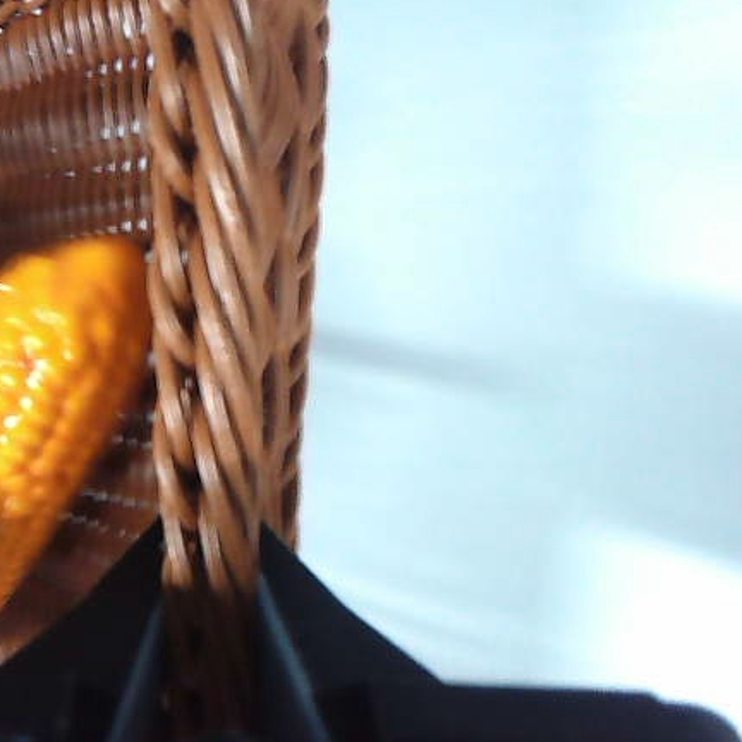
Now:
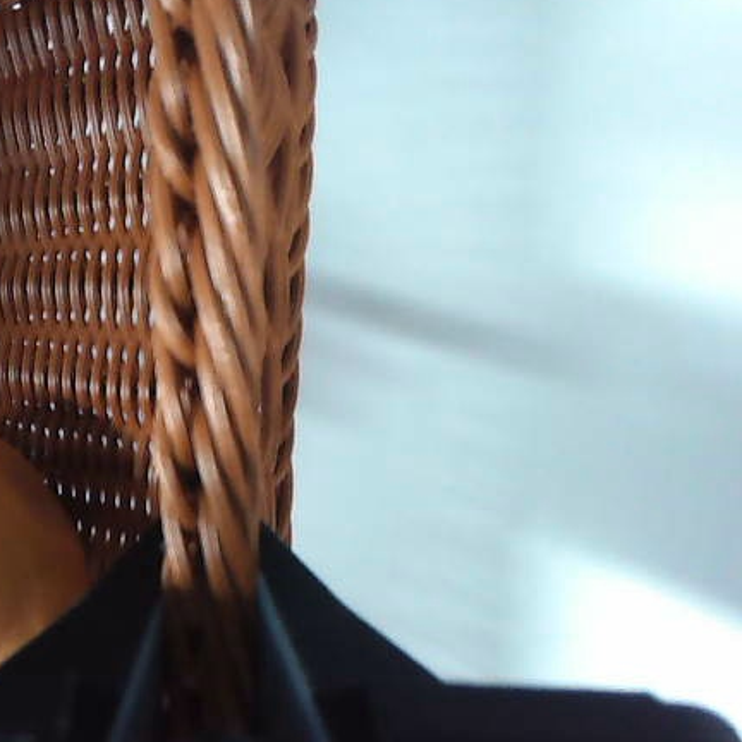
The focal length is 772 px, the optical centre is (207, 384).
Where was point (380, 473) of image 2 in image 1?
[343, 501]
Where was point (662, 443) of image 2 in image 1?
[556, 455]
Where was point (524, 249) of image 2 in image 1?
[439, 309]
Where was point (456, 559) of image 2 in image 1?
[408, 567]
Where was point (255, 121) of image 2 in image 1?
moved
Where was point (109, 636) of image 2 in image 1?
on the gripper
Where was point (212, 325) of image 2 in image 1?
moved
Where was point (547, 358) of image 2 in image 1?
[463, 394]
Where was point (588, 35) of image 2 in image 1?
[472, 139]
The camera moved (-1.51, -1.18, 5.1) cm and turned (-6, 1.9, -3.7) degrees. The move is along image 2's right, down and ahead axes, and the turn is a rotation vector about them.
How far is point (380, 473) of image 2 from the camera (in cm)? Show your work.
Same point in image 1: (343, 501)
Lens distortion: small
Corrected for the turn = (343, 501) rotated by (6, -1.9, 3.7) degrees = (310, 427)
Disparity in x = 310 - 380 = -70 px
Pixels from centre = 310 - 207 = 103 px
Depth = (focal length × move right - pixels from centre × move ahead) / disparity = (772 × (-1.51) - 103 × 5.1) / (-70) = (-1165.72 - 525.3) / (-70) = -1691.02 / (-70) = 24.2 cm
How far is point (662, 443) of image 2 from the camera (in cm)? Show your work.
Same point in image 1: (556, 455)
Lens distortion: small
Corrected for the turn = (556, 455) rotated by (6, -1.9, 3.7) degrees = (521, 395)
Disparity in x = 521 - 662 = -141 px
Pixels from centre = 521 - 207 = 314 px
Depth = (focal length × move right - pixels from centre × move ahead) / disparity = (772 × (-1.51) - 314 × 5.1) / (-141) = (-1165.72 - 1601.4) / (-141) = -2767.12 / (-141) = 19.6 cm
